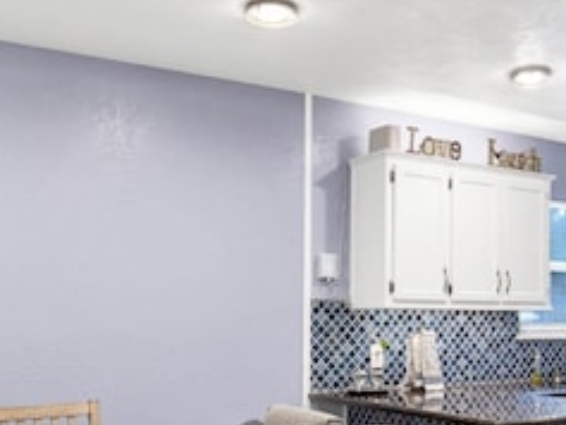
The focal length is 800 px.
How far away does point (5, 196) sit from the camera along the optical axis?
3490 millimetres

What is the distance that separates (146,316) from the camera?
12.1 ft

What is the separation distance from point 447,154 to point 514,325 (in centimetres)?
123

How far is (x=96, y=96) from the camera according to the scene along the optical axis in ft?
12.2

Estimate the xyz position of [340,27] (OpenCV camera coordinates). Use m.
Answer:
(0.24, -0.72, 3.27)

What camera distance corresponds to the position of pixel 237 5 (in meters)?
3.08

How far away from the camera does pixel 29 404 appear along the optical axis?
3414 millimetres

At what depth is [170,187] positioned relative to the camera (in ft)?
12.5

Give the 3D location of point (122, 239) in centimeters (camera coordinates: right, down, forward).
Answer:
(-70, 13, 369)

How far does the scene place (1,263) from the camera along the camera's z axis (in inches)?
136

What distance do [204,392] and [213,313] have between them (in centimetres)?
38

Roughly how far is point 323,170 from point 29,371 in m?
1.76

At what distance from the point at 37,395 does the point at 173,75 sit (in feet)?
5.15

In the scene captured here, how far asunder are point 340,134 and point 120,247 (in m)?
1.35

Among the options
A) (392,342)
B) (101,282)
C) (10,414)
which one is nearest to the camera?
(10,414)

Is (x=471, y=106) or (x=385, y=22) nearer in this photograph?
(x=385, y=22)

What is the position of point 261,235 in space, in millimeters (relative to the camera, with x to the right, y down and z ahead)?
(-98, 121, 4010)

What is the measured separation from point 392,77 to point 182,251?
129cm

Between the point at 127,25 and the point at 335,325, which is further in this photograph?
the point at 335,325

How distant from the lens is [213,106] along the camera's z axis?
13.1ft

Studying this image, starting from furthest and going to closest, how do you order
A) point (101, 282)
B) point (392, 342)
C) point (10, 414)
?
point (392, 342) > point (101, 282) > point (10, 414)

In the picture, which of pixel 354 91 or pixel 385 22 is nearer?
pixel 385 22

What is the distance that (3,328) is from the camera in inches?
134
